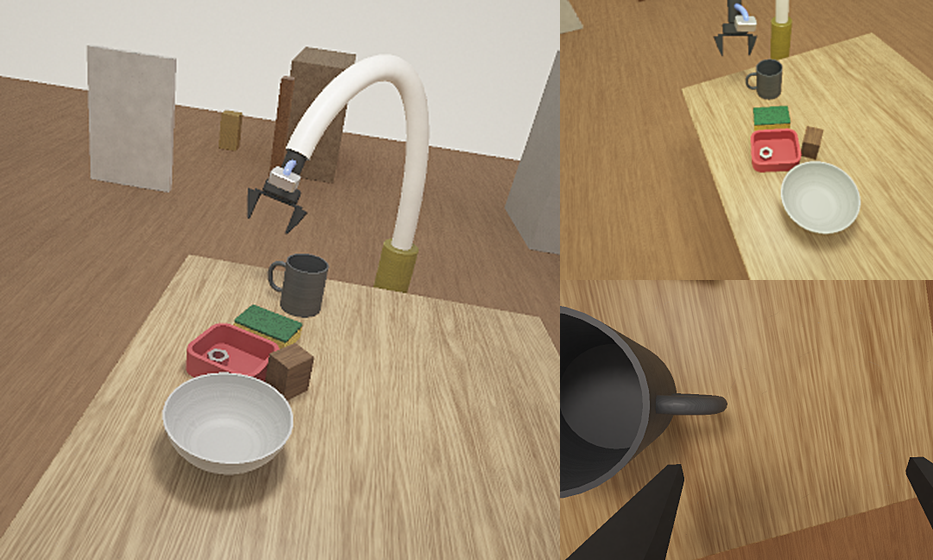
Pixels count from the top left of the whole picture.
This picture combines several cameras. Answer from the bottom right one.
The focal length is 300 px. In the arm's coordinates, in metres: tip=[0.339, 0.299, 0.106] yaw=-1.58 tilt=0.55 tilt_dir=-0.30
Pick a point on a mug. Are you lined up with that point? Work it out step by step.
Mug: pixel (576, 401)
Spot straight below the gripper: (748, 421)
Offset right in the picture ≈ -0.124 m
Offset up in the picture ≈ 0.021 m
Picture right, in the arm's axes = (cos(yaw), sin(yaw)) = (cos(-1.58), sin(-1.58)) = (-0.009, -1.000)
Picture up, in the arm's axes = (-sin(yaw), cos(yaw)) = (1.000, -0.009)
Move = offset right · picture right + offset up · picture up = -0.124 · (-0.009, -1.000) + 0.021 · (1.000, -0.009) = (0.022, 0.124) m
New position = tip + move = (0.339, 0.299) + (0.022, 0.124) = (0.361, 0.423) m
Distance to move = √(0.022² + 0.124²) = 0.126 m
Lined up (within 0.02 m)? 0.126 ≥ 0.02, so no
